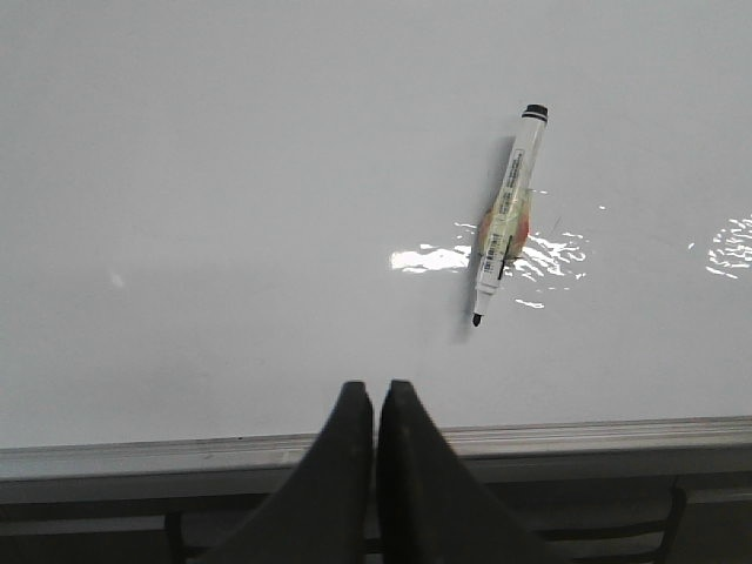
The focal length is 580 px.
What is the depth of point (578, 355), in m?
0.368
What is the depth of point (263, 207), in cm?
36.1
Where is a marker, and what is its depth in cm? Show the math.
Pixel: (505, 212)
Opposite edges: (480, 322), (534, 104)
Size in pixels = √((534 - 480)² + (322 - 104)²) = 225 px
Actual size ≈ 13.3 cm
Distance = focal length × actual size / size in pixels = 580 × 13.3 / 225 = 34.3 cm
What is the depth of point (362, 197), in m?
0.363
